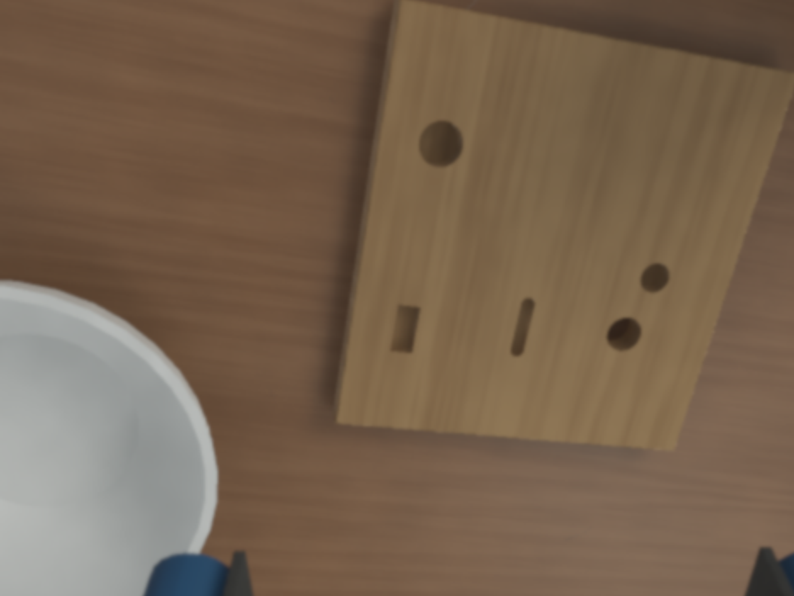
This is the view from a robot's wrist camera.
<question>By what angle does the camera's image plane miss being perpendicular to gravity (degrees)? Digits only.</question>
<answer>20</answer>
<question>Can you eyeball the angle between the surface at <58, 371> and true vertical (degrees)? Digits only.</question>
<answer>90</answer>
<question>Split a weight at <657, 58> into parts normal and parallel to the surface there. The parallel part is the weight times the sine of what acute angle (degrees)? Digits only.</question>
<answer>1</answer>
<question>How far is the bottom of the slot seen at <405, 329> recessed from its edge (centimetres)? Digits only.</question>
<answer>0.4</answer>
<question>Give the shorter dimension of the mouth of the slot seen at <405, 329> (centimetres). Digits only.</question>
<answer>0.7</answer>
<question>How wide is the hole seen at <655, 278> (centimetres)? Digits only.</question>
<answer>0.9</answer>
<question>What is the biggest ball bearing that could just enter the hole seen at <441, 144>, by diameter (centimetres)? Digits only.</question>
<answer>1.2</answer>
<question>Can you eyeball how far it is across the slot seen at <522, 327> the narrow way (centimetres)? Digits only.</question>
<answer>0.4</answer>
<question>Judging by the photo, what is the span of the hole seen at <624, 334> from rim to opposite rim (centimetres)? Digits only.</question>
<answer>1.1</answer>
